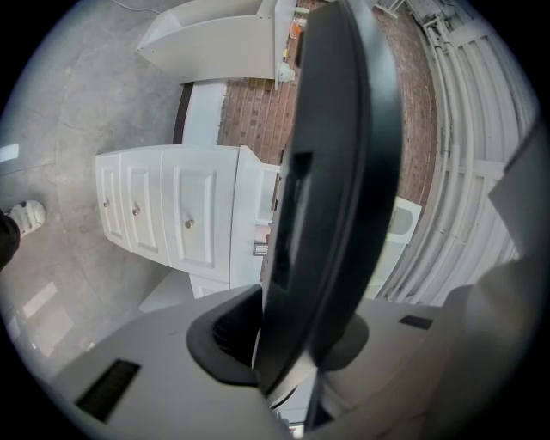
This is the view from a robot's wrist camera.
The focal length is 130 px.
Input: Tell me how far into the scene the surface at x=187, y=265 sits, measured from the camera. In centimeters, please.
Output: 36.0 centimeters.
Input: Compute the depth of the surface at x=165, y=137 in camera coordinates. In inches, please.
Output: 26.0 inches.
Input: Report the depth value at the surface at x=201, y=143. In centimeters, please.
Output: 77.5 centimeters.
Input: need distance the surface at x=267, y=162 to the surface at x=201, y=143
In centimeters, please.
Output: 49.7 centimeters.
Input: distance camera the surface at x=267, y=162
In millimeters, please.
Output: 852 millimeters.
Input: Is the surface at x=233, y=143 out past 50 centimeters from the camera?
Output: Yes.
